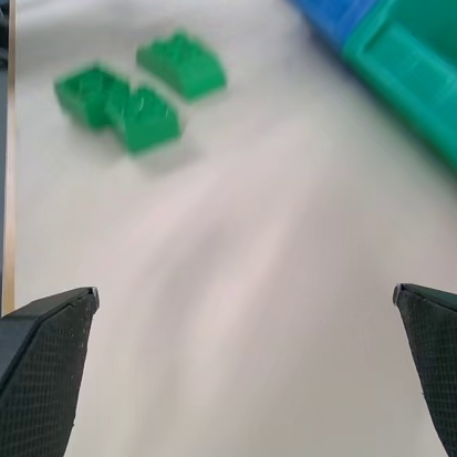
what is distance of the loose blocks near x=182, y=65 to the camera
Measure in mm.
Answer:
About 264 mm from the camera.
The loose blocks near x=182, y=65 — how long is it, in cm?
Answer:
Looks like 5.2 cm.
